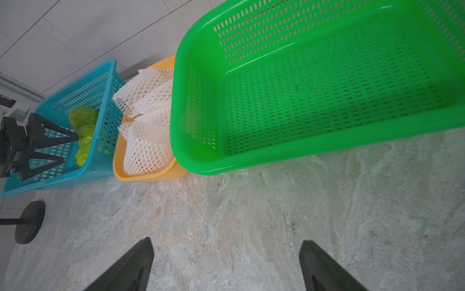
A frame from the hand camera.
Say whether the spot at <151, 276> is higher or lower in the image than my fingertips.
lower
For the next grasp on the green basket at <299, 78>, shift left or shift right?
right
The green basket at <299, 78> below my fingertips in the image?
no
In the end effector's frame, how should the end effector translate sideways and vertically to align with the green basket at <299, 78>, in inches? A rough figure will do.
right: 5, up: 3
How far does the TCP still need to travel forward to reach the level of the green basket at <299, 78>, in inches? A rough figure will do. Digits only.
10
